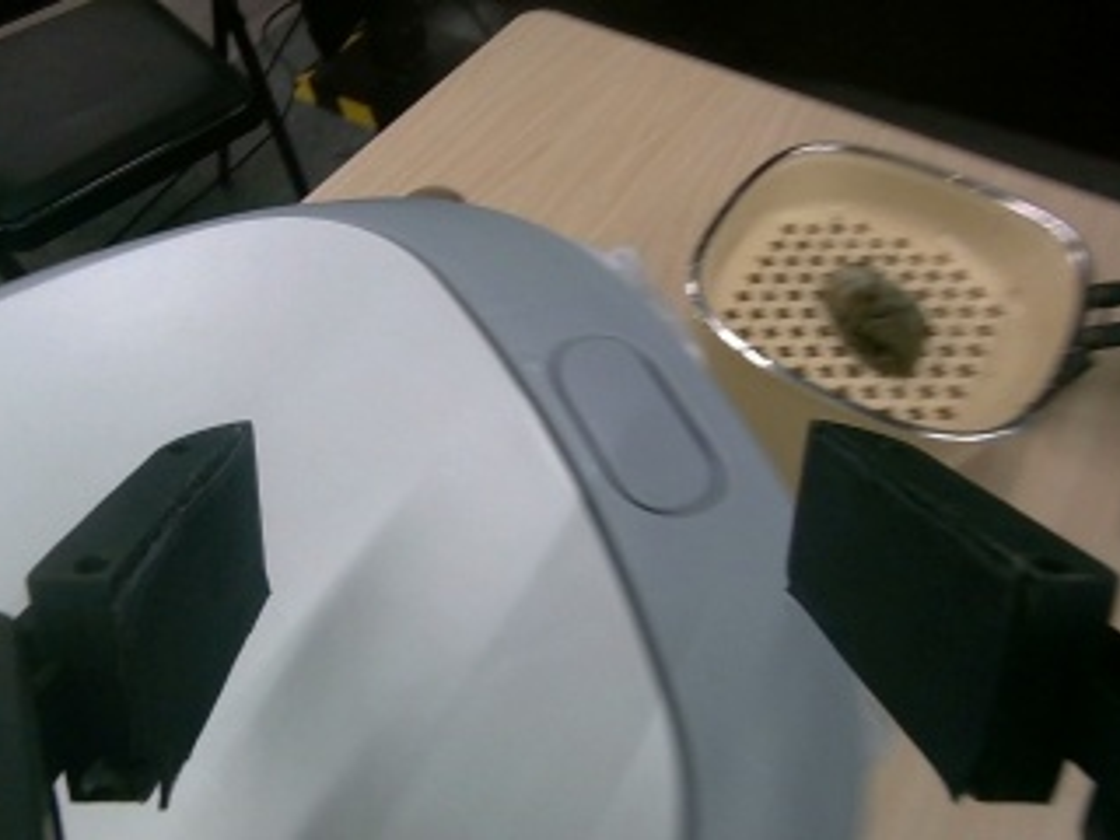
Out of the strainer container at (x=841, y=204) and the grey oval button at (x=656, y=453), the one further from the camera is the strainer container.
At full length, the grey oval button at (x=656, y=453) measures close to 4.2 cm.
